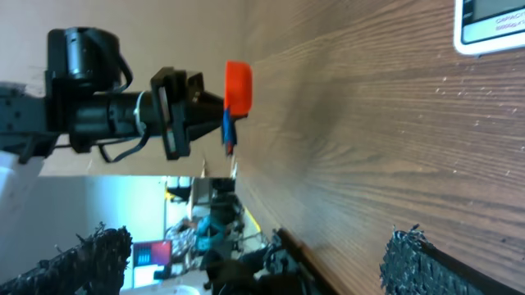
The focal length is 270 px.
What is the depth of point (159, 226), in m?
3.298
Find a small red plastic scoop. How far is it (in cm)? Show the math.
Location: (238, 95)
Edges: (237, 116), (239, 62)
Size in pixels = √((239 − 237)² + (116 − 62)²) = 54 px
Actual size ≈ 6.1 cm
Distance from the camera = focal length × actual size / size in pixels = 270 × 6.1 / 54 = 30.5 cm
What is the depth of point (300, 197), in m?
0.476
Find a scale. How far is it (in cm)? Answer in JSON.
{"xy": [489, 21], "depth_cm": 18.6}
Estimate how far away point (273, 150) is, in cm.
60.4
